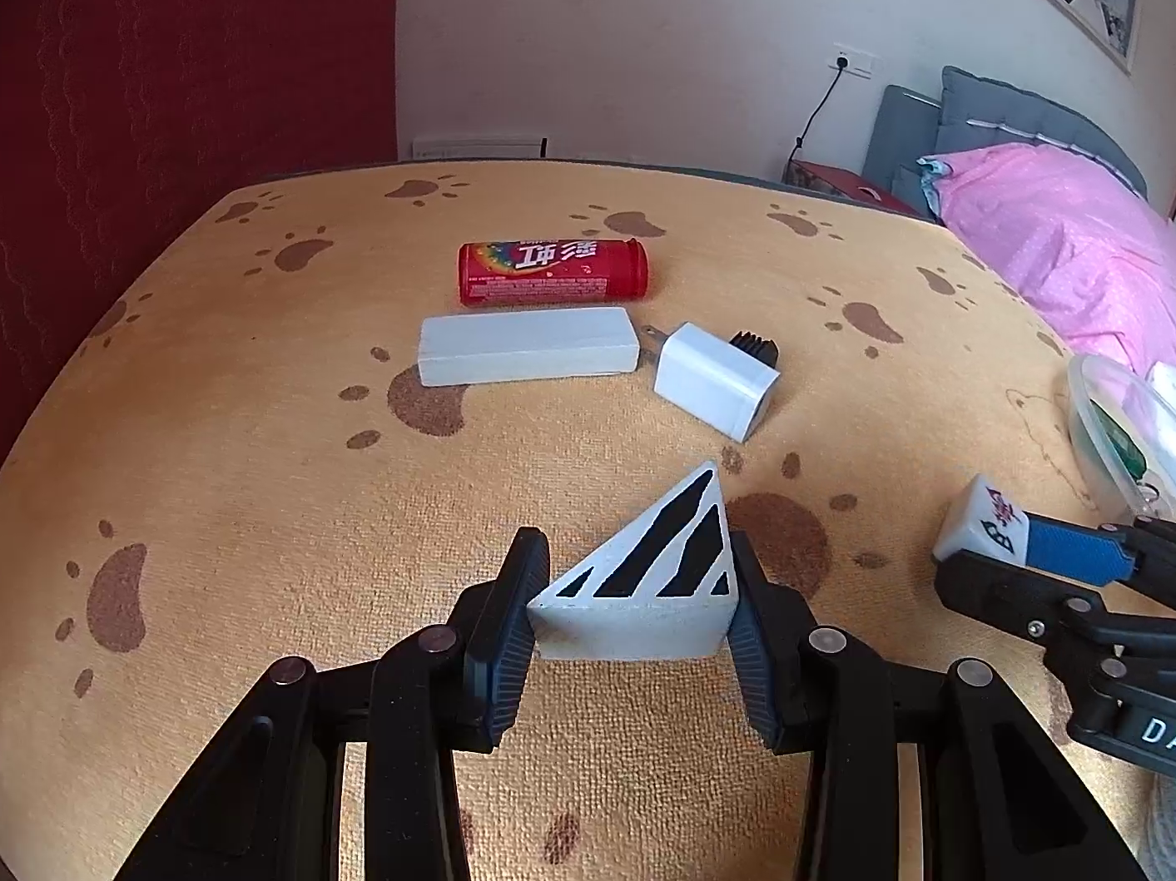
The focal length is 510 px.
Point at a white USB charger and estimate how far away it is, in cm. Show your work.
Location: (716, 382)
Edge pixels: (661, 349), (765, 410)
Size in the image = √((765 − 661)² + (410 − 349)²) = 121 px
Actual size ≈ 4.5 cm
Depth = focal length × actual size / size in the image = 510 × 4.5 / 121 = 19.0 cm
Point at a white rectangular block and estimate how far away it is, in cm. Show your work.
Location: (528, 346)
Edge pixels: (417, 352), (637, 337)
Size in the image = √((637 − 417)² + (352 − 337)²) = 221 px
Actual size ≈ 9.1 cm
Depth = focal length × actual size / size in the image = 510 × 9.1 / 221 = 21.0 cm
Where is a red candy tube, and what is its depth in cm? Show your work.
Location: (553, 271)
Edge pixels: (457, 275), (648, 269)
Size in the image = √((648 − 457)² + (275 − 269)²) = 191 px
Actual size ≈ 9.1 cm
Depth = focal length × actual size / size in the image = 510 × 9.1 / 191 = 24.3 cm
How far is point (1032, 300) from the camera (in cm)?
94.9
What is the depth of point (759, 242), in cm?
34.1
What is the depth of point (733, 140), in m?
1.437
